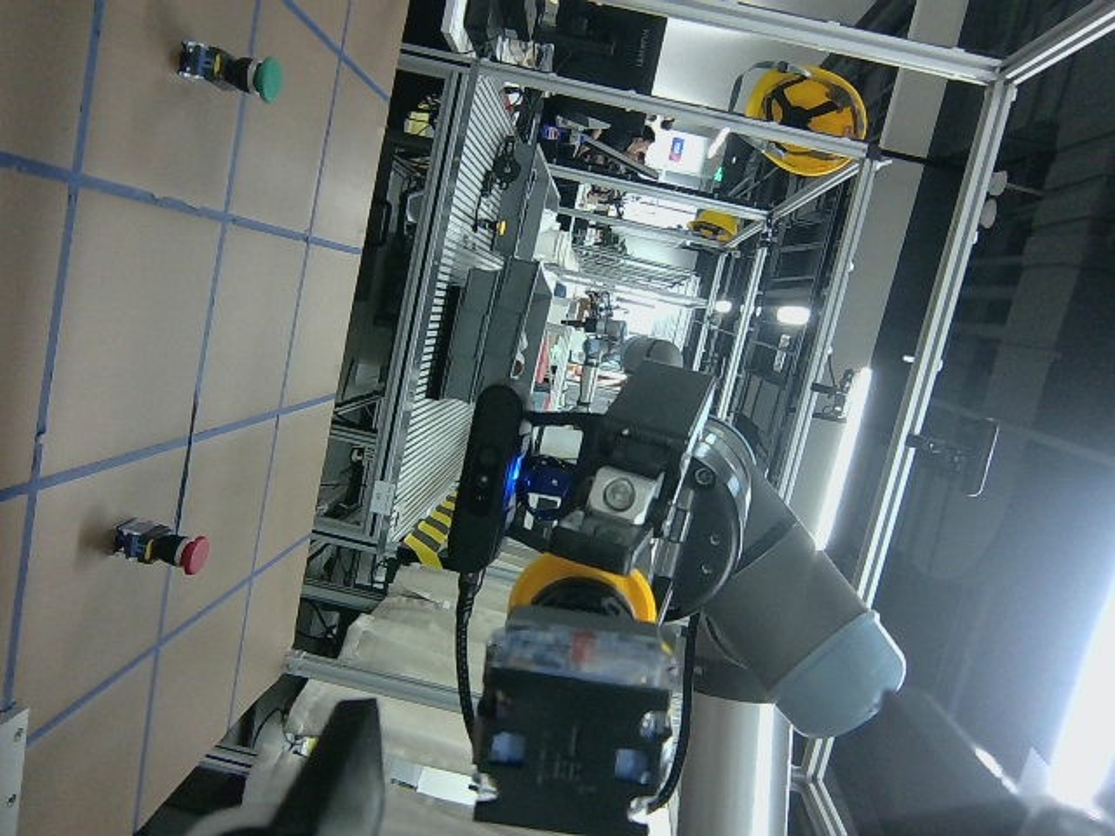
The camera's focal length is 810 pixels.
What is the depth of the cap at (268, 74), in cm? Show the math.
True size ≈ 3.6 cm
Opposite edges: (268, 58), (268, 101)
Apparent size = 101 - 58 = 43 px
Depth = focal length * true size / apparent size = 810 * 3.6 / 43 = 67.8 cm
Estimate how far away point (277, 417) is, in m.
1.117
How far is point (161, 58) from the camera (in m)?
0.673
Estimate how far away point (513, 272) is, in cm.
216.9
